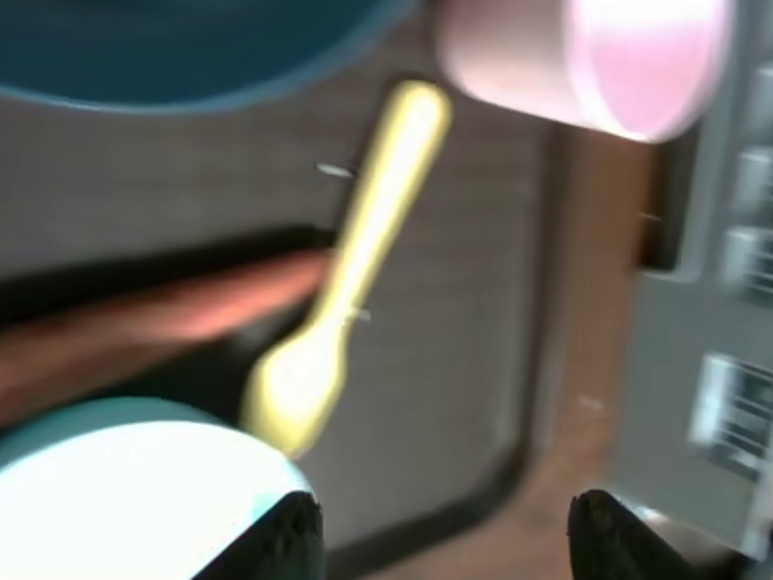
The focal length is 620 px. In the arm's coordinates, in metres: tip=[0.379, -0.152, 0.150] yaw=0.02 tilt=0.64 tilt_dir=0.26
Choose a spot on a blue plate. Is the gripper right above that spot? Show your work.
Blue plate: at (102, 33)
Spot straight below the gripper: (186, 294)
Gap right in the image: about -0.015 m
Gap up in the image: about 0.079 m
Image right, in the arm's axes = (cos(yaw), sin(yaw)) = (cos(0.02), sin(0.02)) = (1.000, 0.020)
Image up, in the arm's axes = (-sin(yaw), cos(yaw)) = (-0.020, 1.000)
Move = gap right * image right + gap up * image up = -0.015 * (1.000, 0.020) + 0.079 * (-0.020, 1.000) = (-0.017, 0.079) m
New position = tip + move = (0.379, -0.152) + (-0.017, 0.079) = (0.362, -0.073) m
Distance to move = sqrt((-0.017)^2 + 0.079^2) = 0.081 m
Lined up (within 0.02 m)? 0.081 >= 0.02, so no
